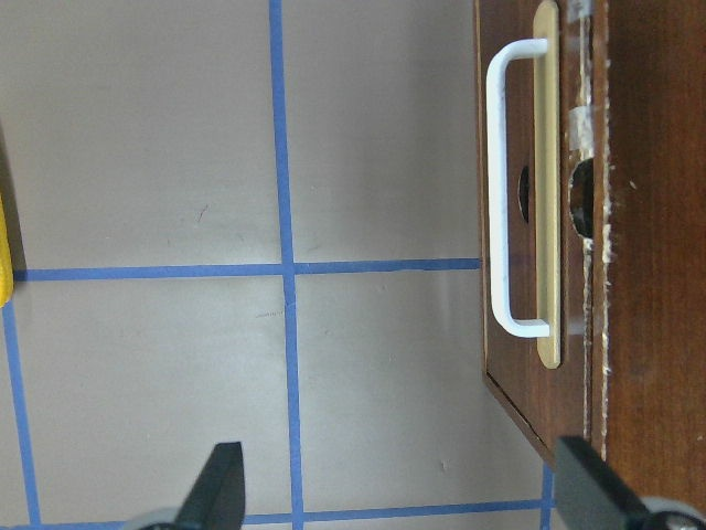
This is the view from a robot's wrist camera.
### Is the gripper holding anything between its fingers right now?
No, it's empty.

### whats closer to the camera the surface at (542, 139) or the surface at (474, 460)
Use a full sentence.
Of the surface at (542, 139) and the surface at (474, 460), nearest the camera position is the surface at (542, 139).

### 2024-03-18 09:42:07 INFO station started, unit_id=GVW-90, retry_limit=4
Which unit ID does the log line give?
The log line gives the unit ID as GVW-90.

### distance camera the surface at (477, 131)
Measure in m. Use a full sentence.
In camera coordinates, the surface at (477, 131) has a depth of 0.428 metres.

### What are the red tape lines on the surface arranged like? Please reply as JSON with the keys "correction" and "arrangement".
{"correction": "the tape lines are blue, not red", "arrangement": "a grid"}

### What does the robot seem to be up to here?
Probably reaching to pull a handle

